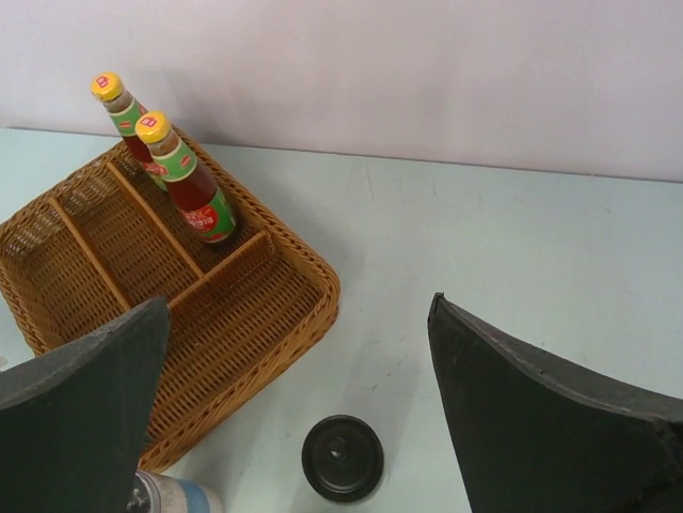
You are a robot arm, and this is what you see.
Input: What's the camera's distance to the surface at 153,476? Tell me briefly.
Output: Approximately 325 millimetres.
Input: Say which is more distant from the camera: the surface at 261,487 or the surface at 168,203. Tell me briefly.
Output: It would be the surface at 168,203.
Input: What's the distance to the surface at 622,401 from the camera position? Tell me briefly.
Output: Roughly 75 millimetres from the viewpoint.
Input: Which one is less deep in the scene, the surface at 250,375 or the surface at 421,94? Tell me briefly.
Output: It looks like the surface at 250,375 is nearer.
